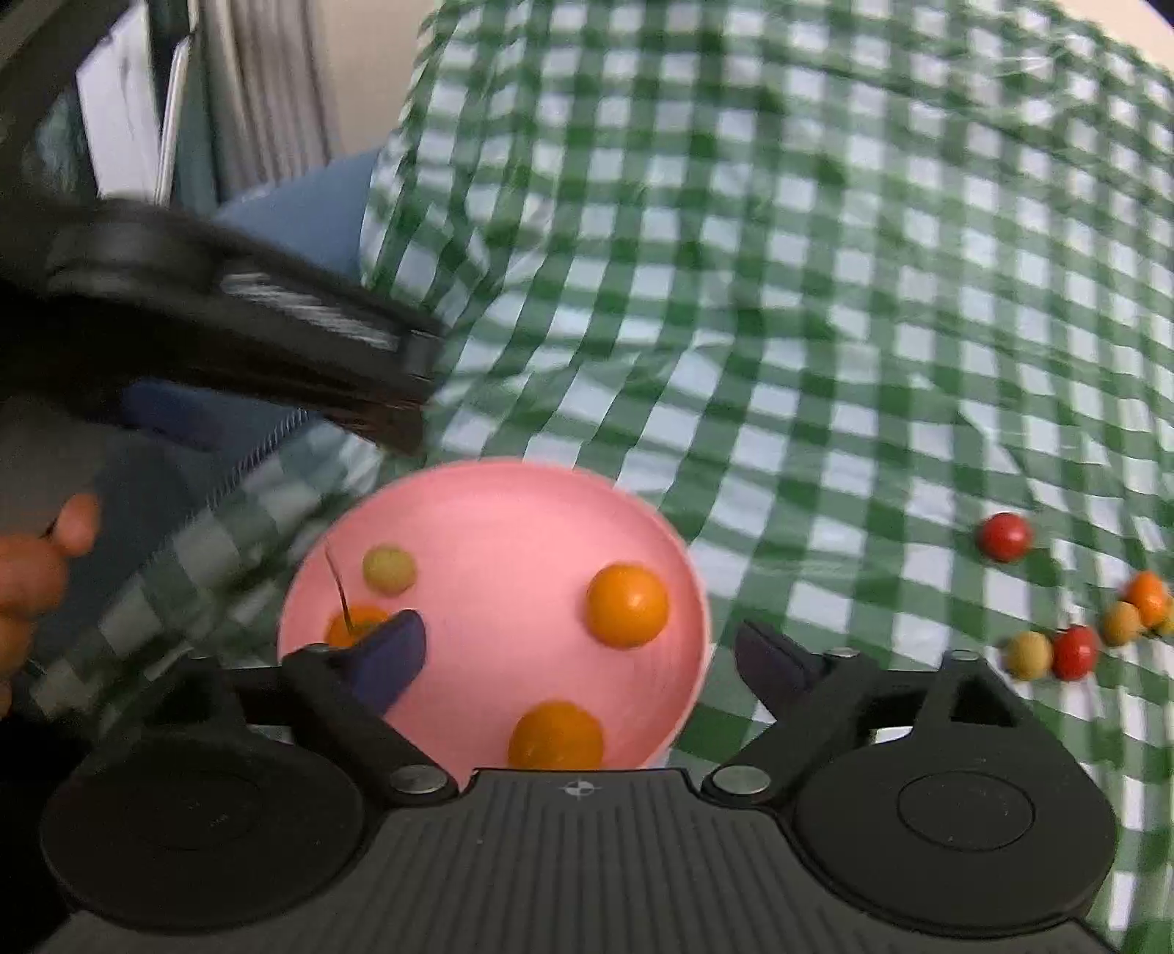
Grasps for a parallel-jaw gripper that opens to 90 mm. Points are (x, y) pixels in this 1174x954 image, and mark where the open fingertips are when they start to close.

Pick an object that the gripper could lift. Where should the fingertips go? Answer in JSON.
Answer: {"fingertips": [[960, 509], [1042, 568]]}

